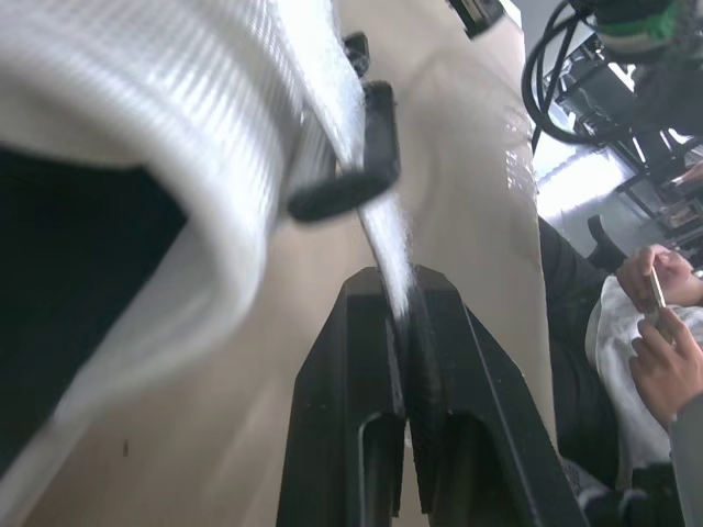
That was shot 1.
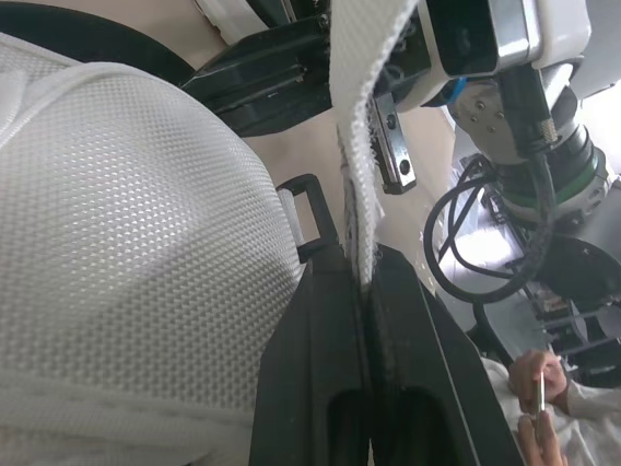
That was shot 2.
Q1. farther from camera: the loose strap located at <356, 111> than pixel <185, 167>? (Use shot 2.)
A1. nope

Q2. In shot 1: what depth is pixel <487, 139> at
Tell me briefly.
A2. Around 28.7 centimeters.

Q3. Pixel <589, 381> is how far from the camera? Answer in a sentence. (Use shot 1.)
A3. That's 77.6 centimeters.

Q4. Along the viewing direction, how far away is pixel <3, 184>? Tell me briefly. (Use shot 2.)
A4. Maybe 7.0 centimeters.

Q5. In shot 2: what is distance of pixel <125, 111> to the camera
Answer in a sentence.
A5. The depth is 9.1 centimeters.

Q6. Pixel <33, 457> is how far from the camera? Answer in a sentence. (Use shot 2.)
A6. It's roughly 6.2 centimeters from the lens.

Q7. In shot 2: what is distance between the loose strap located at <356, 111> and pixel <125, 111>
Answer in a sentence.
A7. I'd say 5.1 centimeters.

